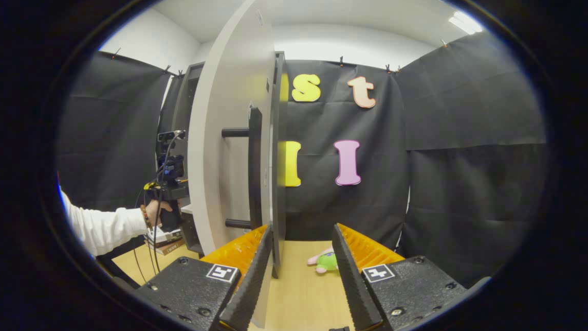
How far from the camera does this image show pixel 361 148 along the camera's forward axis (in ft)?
3.181

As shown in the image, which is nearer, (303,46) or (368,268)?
(368,268)

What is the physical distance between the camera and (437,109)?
0.617m

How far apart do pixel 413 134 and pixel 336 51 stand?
92.2 centimetres

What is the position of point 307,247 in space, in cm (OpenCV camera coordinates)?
(7.1, 53.6, 83.9)

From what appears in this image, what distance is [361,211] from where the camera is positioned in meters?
0.989

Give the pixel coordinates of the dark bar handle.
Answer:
(254, 167)

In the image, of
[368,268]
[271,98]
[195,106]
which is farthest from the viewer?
[271,98]

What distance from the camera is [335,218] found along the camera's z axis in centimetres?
100.8

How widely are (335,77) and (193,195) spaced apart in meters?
1.185

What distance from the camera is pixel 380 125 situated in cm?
95.0

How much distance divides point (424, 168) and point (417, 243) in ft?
1.934

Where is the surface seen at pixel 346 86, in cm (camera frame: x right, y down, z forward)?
(35.4, -60.8, 96.6)

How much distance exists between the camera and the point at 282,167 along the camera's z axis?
2.017 feet

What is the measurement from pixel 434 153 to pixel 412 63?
0.703 meters

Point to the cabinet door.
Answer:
[227,144]

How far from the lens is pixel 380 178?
3.164 ft

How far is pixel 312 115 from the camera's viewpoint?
1.005 meters

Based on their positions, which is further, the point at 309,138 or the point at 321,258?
the point at 309,138
